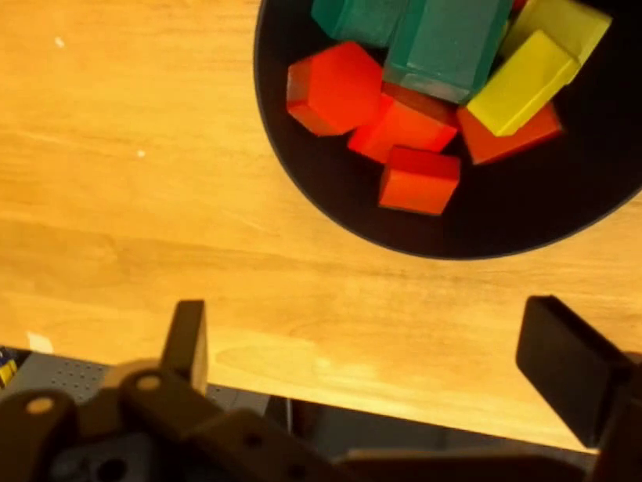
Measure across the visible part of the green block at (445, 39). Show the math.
True size: about 4.0 cm
Edges: (399, 24), (494, 55)
Size in pixels = sqrt((494 - 399)^2 + (55 - 24)^2) = 100 px
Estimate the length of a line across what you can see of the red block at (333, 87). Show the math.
True size: about 3.7 cm
Edges: (319, 53), (352, 129)
Size in pixels = sqrt((352 - 319)^2 + (129 - 53)^2) = 83 px
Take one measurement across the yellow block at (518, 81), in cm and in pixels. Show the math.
True size: about 2.5 cm
Edges: (502, 65), (543, 105)
Size in pixels = sqrt((543 - 502)^2 + (105 - 65)^2) = 57 px
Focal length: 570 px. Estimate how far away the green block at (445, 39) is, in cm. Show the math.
Distance from the camera = focal length * true size / size in pixels = 570 * 4.0 / 100 = 22.8 cm
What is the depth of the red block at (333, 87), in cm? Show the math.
Distance from the camera = focal length * true size / size in pixels = 570 * 3.7 / 83 = 25.4 cm
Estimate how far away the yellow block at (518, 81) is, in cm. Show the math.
Distance from the camera = focal length * true size / size in pixels = 570 * 2.5 / 57 = 25.0 cm
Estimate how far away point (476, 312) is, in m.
0.372
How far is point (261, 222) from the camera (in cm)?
37.7
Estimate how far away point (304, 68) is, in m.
0.251
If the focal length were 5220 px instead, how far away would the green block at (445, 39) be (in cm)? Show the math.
Distance from the camera = focal length * true size / size in pixels = 5220 * 4.0 / 100 = 208.8 cm
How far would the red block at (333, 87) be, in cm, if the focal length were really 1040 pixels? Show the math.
Distance from the camera = focal length * true size / size in pixels = 1040 * 3.7 / 83 = 46.4 cm
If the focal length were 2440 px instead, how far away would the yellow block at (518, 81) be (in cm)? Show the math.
Distance from the camera = focal length * true size / size in pixels = 2440 * 2.5 / 57 = 107.0 cm
